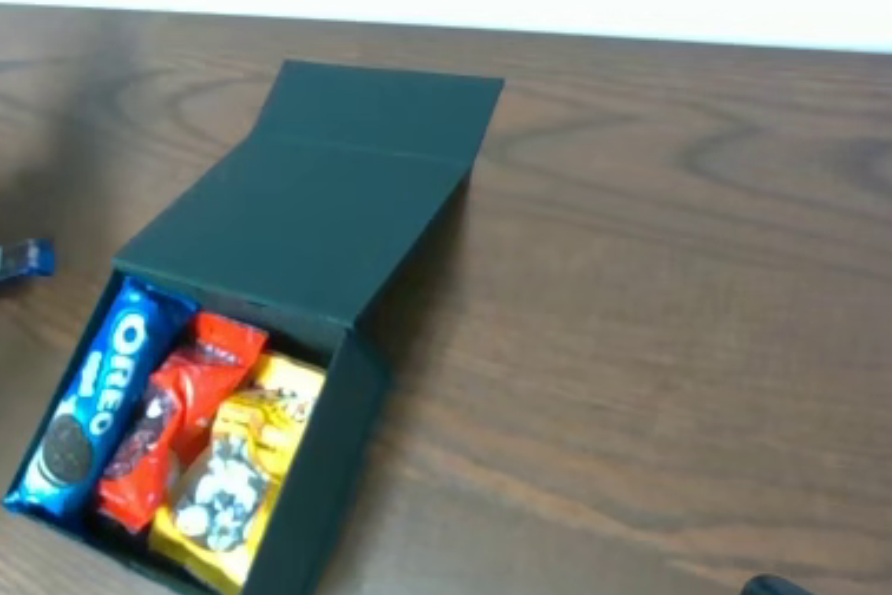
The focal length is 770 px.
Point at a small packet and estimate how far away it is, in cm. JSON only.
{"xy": [149, 312], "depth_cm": 53.5}
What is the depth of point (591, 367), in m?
0.479
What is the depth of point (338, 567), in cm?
49.2
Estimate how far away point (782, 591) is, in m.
0.087
